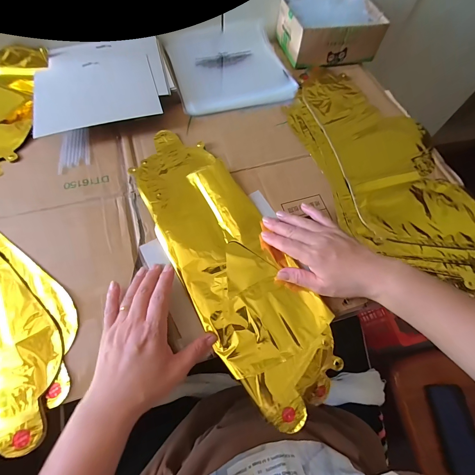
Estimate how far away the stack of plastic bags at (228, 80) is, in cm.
51.4
